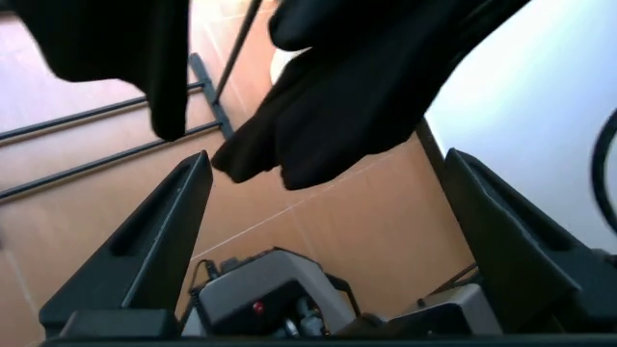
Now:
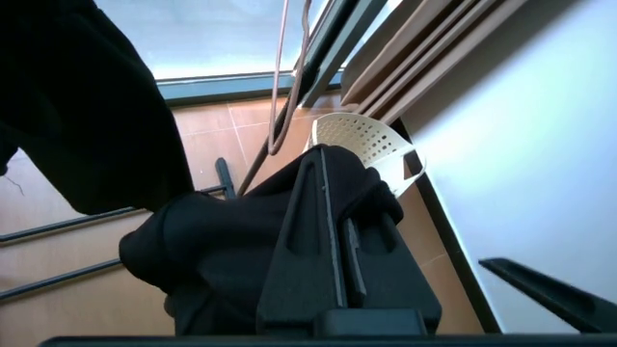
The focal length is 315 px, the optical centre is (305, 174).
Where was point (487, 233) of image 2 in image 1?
[457, 118]
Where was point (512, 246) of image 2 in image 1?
[479, 126]
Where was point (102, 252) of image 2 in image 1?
[88, 153]
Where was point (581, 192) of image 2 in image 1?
[546, 65]
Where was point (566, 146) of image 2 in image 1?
[537, 20]
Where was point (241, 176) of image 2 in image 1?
[217, 73]
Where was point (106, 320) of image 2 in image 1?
[107, 215]
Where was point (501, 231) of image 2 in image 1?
[471, 114]
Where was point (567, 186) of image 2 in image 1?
[533, 61]
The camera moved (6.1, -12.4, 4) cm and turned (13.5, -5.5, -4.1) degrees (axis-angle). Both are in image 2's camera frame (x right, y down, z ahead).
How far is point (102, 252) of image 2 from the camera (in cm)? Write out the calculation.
Same point in image 1: (88, 153)
Lens distortion: small
Corrected for the turn = (88, 153) rotated by (-13.5, 5.5, 4.1) degrees = (128, 213)
Parallax in y = 213 − 252 = -39 px
Pixels from centre = 213 − 174 = 39 px
Depth = (focal length × move down − pixels from centre × move ahead) ÷ parallax = (315 × (-12.4) − 39 × 4) ÷ (-39) = (-3906 − 156) ÷ (-39) = -4062 ÷ (-39) = 104.2 cm
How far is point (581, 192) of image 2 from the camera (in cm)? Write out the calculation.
Same point in image 1: (546, 65)
Lens distortion: too large to triangulate
Depth ≈ 101.7 cm
